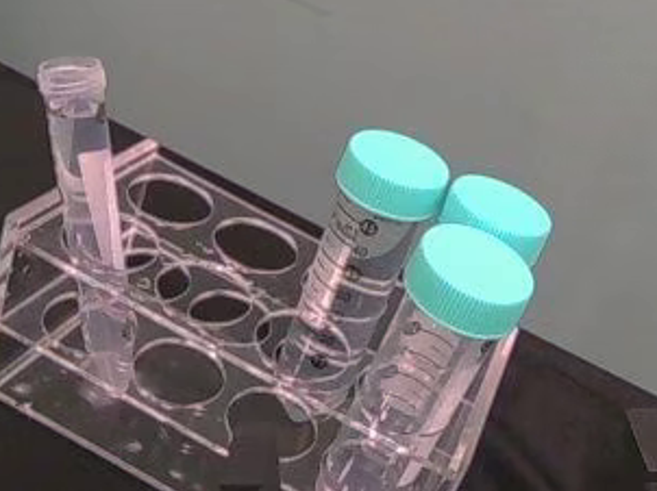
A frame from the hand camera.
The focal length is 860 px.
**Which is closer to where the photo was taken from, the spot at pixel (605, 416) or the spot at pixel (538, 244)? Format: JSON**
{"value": "spot at pixel (538, 244)"}

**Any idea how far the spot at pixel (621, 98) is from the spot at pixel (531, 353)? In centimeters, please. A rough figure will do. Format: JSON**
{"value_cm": 37}

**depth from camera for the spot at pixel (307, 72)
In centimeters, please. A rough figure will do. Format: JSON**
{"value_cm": 80}

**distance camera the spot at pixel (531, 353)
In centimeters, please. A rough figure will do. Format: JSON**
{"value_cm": 40}

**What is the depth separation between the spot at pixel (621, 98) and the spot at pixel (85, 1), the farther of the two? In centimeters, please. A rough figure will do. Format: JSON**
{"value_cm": 16}

